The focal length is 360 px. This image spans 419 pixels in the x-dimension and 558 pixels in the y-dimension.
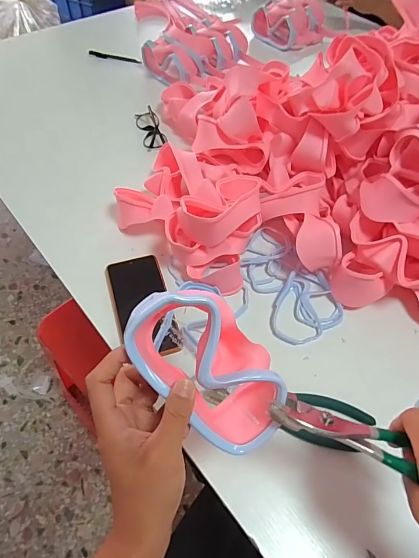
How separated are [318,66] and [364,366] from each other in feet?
1.84

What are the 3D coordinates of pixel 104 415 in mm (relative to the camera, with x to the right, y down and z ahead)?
(-75, 98, 260)

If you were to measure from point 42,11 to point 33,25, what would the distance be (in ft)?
0.53

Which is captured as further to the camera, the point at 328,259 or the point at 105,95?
the point at 105,95

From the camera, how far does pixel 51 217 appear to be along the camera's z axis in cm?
63.7

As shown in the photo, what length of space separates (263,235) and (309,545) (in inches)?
16.73

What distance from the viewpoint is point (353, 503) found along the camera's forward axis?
40.1 centimetres

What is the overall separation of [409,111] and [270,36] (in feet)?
2.23

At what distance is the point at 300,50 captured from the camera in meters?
1.06

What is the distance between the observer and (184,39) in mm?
859

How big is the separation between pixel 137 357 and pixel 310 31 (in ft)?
3.76

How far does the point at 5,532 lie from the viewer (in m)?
1.01

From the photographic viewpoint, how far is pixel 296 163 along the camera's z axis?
1.999 ft

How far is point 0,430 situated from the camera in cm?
115.6

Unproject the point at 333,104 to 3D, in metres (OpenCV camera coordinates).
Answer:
(0.184, -0.258, 0.537)

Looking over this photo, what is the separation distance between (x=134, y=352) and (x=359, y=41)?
547mm

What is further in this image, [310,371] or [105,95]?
[105,95]

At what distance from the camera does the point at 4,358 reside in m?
1.30

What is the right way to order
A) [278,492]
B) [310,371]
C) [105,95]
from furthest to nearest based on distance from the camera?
[105,95] > [310,371] > [278,492]

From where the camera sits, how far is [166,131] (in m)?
0.78

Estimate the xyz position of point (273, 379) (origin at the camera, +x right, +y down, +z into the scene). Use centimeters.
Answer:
(5.2, 8.1, 29.3)

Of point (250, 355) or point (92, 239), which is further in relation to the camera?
point (92, 239)

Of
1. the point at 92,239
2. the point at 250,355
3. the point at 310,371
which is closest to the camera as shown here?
the point at 250,355
